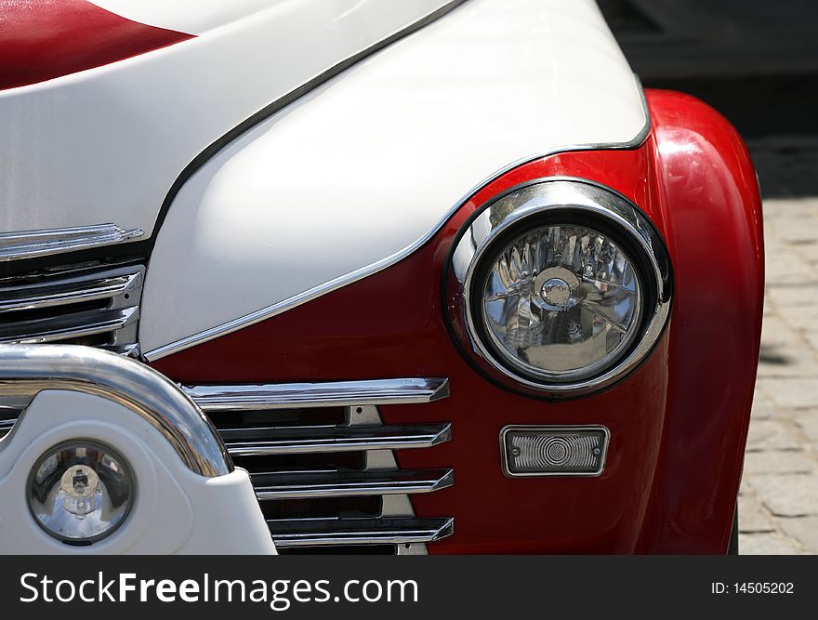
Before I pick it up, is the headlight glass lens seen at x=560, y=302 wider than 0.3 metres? nope
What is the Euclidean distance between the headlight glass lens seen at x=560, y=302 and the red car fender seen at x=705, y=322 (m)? Straight-line distance, the headlight glass lens seen at x=560, y=302 to the red car fender seen at x=705, y=322: 0.2 metres.
